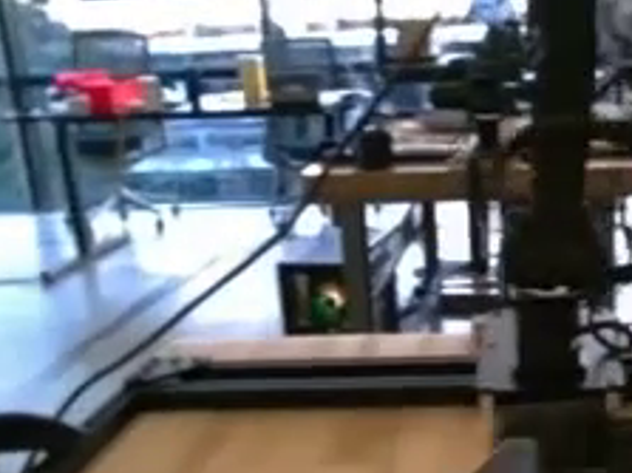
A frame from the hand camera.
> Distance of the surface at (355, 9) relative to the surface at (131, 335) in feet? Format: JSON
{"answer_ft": 6.7}
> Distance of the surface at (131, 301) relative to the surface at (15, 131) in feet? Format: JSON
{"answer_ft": 4.3}
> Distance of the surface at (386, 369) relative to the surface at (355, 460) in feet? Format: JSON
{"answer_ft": 0.5}
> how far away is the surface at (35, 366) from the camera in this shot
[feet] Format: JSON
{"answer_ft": 12.0}
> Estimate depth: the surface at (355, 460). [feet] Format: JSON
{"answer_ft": 2.3}
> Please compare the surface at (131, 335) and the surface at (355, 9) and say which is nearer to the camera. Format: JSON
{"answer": "surface at (131, 335)"}
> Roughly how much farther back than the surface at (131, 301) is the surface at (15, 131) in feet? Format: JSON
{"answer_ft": 2.5}
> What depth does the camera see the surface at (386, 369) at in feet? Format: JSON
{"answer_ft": 2.8}
